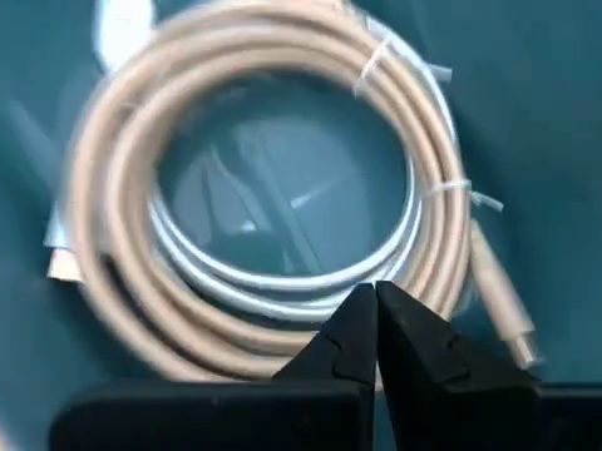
What's the depth of the beige coil located at <270, 213> in this frame? 16.5 cm
What's the depth of point <258, 78> in this frame? 16.6 cm
What's the depth of point <425, 366> in this frame? 6.1 cm
What's the depth of point <309, 244> in this frame? 16.5 cm
What's the depth of point <108, 46> in this frame? 16.5 cm
